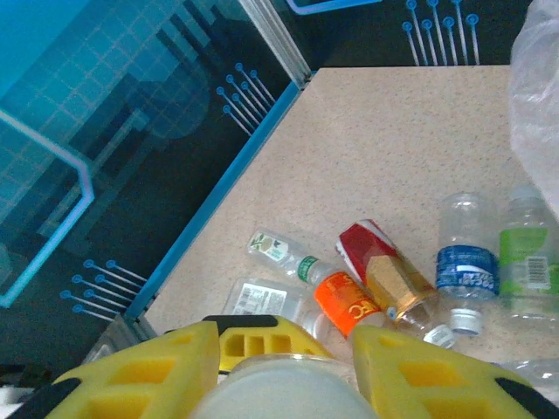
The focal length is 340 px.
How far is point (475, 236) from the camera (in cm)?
38.5
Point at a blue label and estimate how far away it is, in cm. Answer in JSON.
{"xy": [470, 266], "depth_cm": 36.5}
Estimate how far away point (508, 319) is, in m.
0.35
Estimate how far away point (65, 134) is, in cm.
60.1
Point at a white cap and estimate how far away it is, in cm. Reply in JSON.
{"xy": [465, 319], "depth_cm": 35.7}
